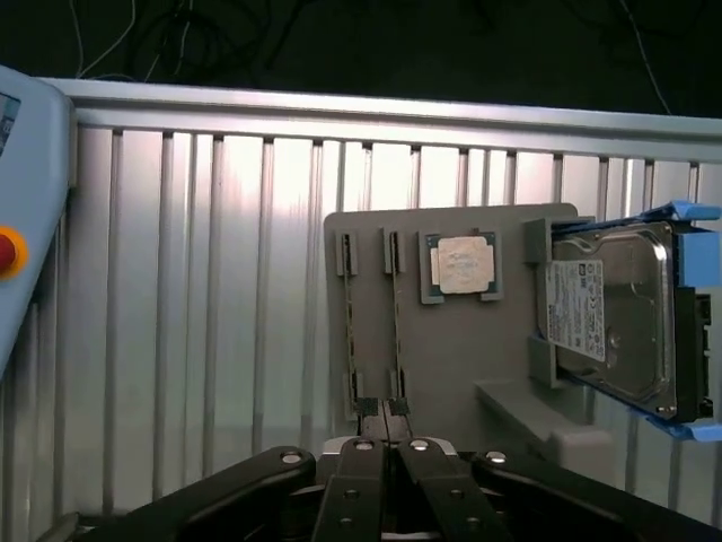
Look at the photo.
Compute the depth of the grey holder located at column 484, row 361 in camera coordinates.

36.0 cm or so.

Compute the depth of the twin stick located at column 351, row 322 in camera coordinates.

35.3 cm or so.

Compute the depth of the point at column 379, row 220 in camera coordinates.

35.5 cm or so.

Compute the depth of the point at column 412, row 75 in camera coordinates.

116.2 cm or so.

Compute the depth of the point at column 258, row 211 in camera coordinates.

35.9 cm or so.

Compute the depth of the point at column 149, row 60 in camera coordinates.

117.4 cm or so.

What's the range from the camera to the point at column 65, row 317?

35.3 cm or so.

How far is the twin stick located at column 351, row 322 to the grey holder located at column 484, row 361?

Around 11.3 cm, point to point.

